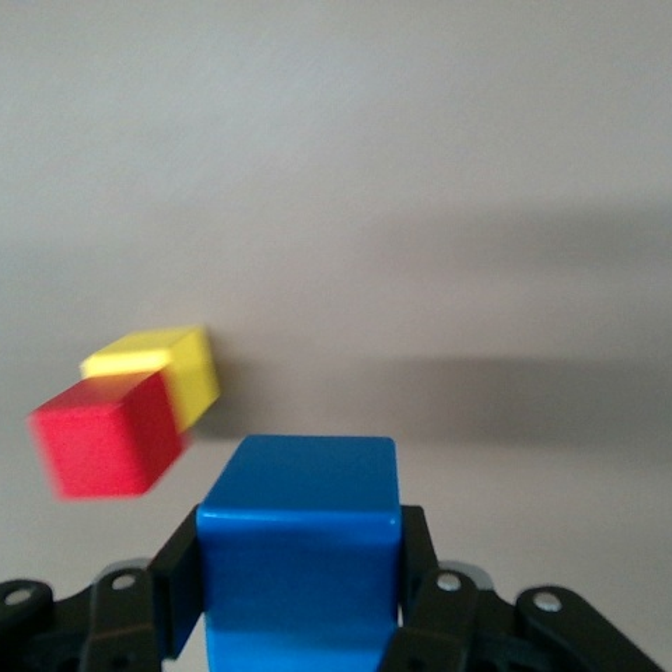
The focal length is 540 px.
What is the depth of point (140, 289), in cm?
32.9
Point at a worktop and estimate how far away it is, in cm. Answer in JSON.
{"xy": [455, 167], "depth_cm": 27.9}
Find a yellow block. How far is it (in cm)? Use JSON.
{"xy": [160, 367], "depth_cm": 28.3}
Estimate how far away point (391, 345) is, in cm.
31.5
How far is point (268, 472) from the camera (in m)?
0.151
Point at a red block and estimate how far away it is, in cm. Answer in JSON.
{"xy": [107, 434], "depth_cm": 24.5}
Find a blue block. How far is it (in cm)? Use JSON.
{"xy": [301, 546], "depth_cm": 12.8}
